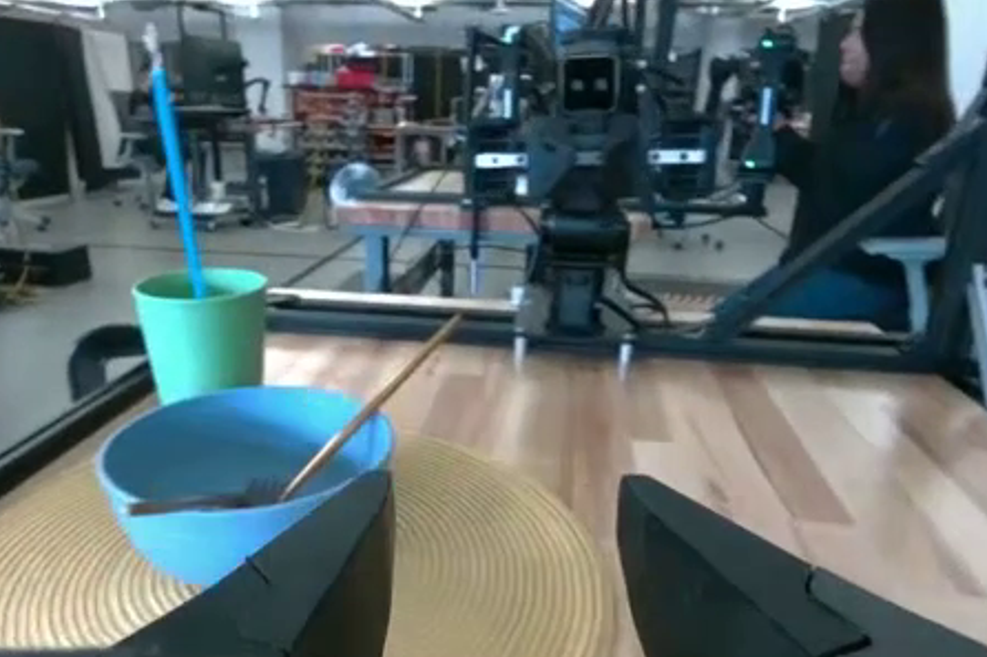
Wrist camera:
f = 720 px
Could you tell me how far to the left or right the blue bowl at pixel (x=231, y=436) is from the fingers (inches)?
6.0 inches to the left
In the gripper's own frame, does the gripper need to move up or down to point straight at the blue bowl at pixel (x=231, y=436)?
down
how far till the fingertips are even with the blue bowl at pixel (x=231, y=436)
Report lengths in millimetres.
315 millimetres
